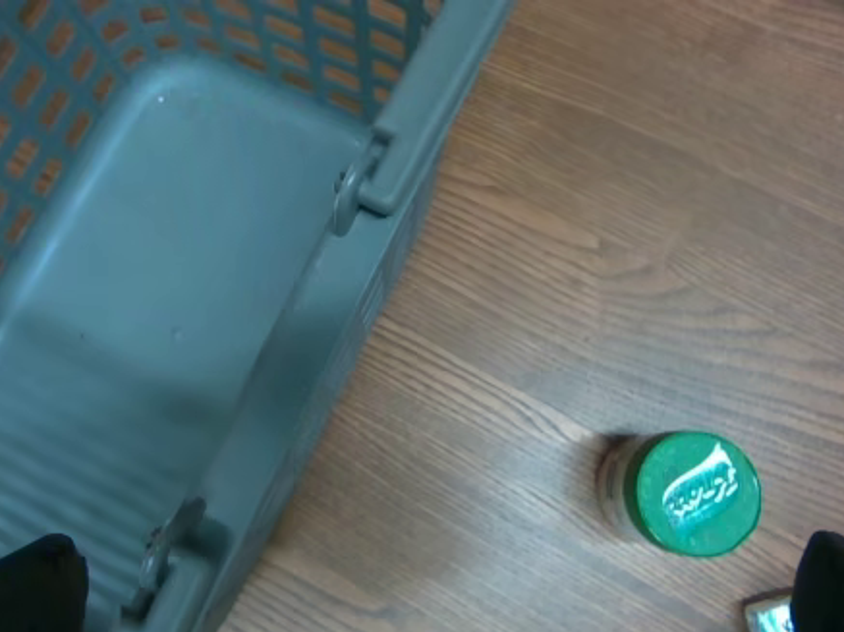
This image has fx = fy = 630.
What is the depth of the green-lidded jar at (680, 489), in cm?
32.0
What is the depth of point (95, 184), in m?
0.442
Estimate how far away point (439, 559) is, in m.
0.404
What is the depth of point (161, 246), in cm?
43.3
